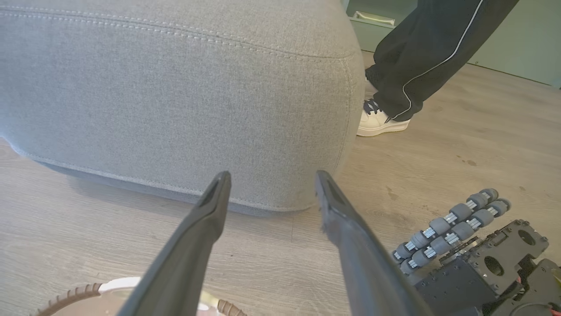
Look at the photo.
What's the z-distance of the spot at (x=420, y=58) from the camera?
A. 55.3 centimeters B. 102.9 centimeters
=> A
What's the z-distance of the spot at (x=41, y=227) from the camera?
A. 51.7 centimeters B. 35.5 centimeters C. 75.2 centimeters
=> B
What's the z-distance of the spot at (x=497, y=98) from the camera?
A. 118.5 centimeters B. 192.5 centimeters
=> A
